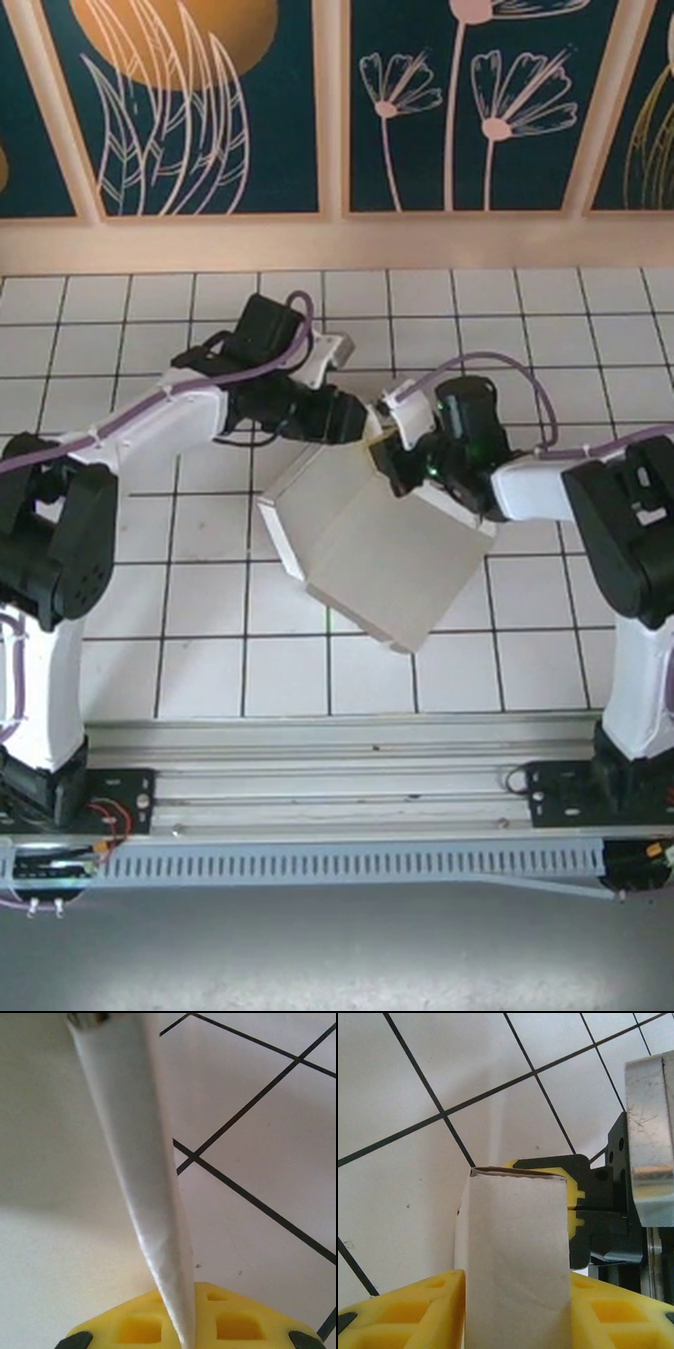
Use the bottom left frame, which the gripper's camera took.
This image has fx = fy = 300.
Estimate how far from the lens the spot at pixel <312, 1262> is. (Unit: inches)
About 5 in.
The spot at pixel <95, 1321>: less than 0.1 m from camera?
yes
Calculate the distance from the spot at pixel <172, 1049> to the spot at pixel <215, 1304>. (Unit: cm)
That's roughly 20 cm.
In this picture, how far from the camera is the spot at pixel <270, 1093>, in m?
0.19 m from the camera.
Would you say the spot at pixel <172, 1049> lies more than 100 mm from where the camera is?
yes
